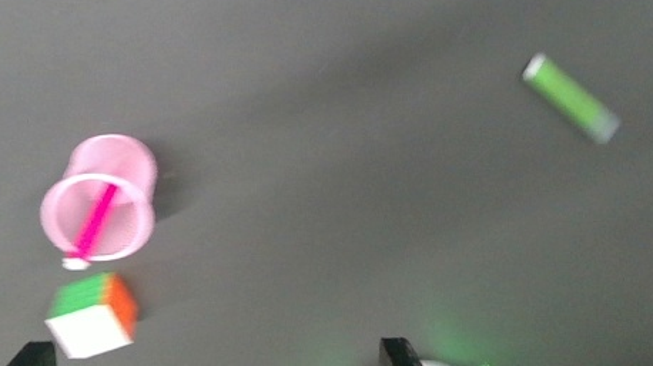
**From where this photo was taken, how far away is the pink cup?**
525 mm

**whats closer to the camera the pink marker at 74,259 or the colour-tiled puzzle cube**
the pink marker

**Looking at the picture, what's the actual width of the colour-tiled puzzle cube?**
96 mm

